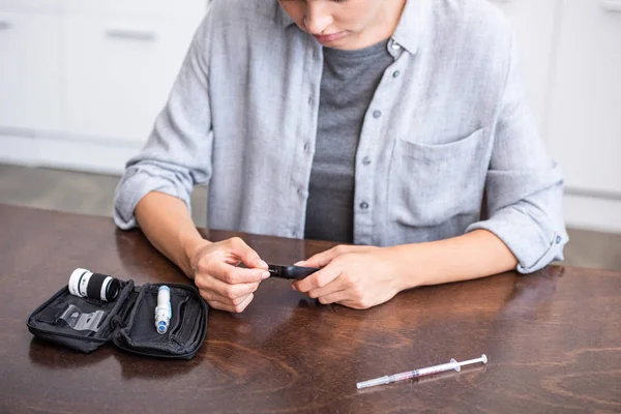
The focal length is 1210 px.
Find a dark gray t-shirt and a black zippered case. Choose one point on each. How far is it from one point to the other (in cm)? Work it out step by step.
Dark gray t-shirt: pixel (339, 138), depth ≈ 177.0 cm
Black zippered case: pixel (127, 322), depth ≈ 137.0 cm
Offset in the image plane ≈ 34.2 cm
Depth offset = 177.0 - 137.0 = 40.0 cm
Straight-line distance = sqrt(offset in the image plane^2 + depth offset^2) = sqrt(34.2^2 + 40.0^2) = 52.6 cm
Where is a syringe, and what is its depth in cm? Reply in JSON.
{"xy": [420, 373], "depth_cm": 130.1}
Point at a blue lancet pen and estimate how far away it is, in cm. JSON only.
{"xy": [163, 309], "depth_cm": 138.1}
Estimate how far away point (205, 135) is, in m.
1.796
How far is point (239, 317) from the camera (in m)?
1.417
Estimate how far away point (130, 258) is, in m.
1.565
